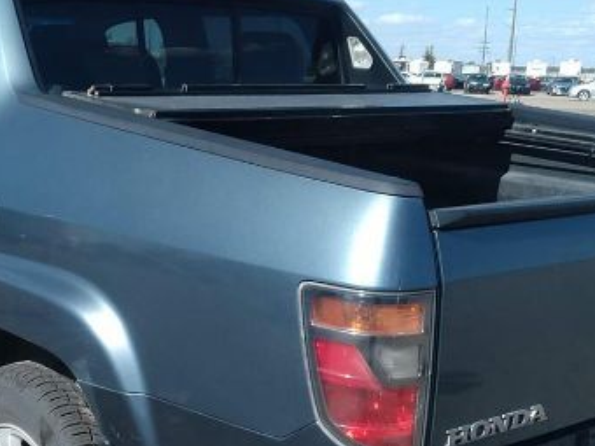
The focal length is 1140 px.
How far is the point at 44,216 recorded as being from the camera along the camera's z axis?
115 inches

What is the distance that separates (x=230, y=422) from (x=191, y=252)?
388 millimetres

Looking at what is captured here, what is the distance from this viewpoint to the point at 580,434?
285 centimetres

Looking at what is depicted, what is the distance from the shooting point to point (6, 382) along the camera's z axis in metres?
3.09

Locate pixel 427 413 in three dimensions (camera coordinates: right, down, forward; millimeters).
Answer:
(271, 398, 2387)

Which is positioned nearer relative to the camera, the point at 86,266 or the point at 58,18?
the point at 86,266

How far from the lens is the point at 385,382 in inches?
91.5

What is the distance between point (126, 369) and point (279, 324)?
480mm

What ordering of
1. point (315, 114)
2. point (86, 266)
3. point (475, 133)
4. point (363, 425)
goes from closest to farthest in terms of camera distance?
point (363, 425) → point (86, 266) → point (315, 114) → point (475, 133)

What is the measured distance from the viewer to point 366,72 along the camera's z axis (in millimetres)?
4680

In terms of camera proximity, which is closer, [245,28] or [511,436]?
[511,436]

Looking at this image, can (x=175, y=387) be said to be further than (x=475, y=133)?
No

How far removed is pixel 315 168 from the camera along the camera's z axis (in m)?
2.44

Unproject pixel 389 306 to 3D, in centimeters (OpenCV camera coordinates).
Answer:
(18, 17, 230)

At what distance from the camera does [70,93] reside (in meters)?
3.37

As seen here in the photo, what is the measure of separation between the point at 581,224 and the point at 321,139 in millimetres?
1090

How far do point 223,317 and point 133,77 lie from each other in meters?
1.53

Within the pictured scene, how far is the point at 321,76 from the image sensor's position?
4567 millimetres

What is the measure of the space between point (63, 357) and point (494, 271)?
110cm

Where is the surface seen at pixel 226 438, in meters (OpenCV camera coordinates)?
(-0.16, 0.47, 2.48)

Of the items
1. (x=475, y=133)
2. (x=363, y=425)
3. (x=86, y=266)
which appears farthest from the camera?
(x=475, y=133)

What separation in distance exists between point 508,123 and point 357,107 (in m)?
0.73

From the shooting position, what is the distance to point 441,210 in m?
2.37
